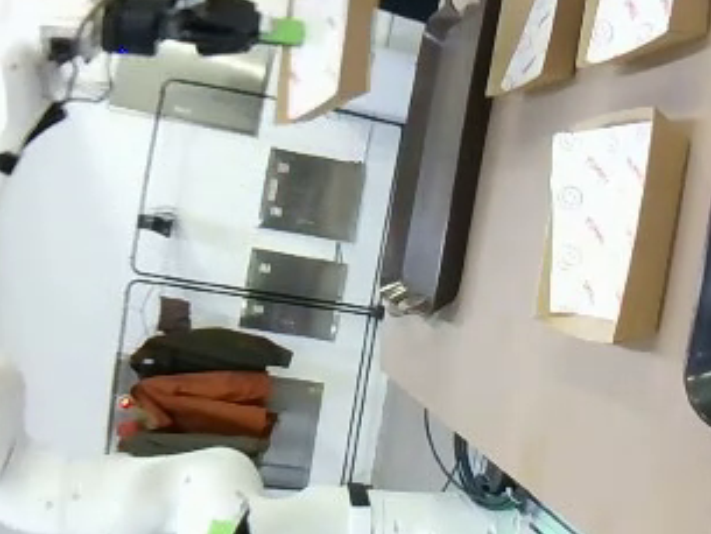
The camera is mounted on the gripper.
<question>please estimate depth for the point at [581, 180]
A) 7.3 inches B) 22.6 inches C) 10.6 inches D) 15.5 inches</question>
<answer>B)</answer>
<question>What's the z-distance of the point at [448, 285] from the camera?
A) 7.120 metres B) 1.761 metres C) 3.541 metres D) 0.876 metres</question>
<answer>D)</answer>
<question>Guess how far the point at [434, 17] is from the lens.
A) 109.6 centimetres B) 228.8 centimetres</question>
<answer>A)</answer>
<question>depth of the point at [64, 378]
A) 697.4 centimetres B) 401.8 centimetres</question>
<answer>B)</answer>
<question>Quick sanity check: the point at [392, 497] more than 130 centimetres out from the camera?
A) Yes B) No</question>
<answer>B)</answer>
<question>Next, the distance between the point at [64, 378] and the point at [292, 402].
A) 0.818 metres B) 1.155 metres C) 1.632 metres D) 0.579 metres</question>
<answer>B)</answer>
